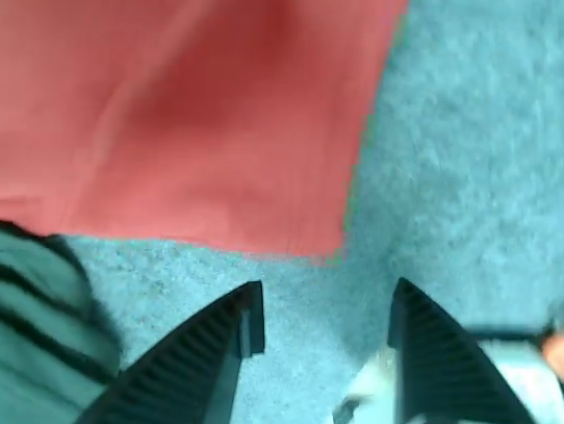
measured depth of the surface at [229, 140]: 17.1 cm
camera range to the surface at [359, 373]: 22.2 cm
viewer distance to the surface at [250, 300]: 12.6 cm
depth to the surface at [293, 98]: 16.8 cm
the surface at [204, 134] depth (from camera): 17.0 cm
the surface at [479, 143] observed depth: 17.8 cm
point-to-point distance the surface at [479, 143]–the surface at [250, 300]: 11.0 cm
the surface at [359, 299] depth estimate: 20.6 cm
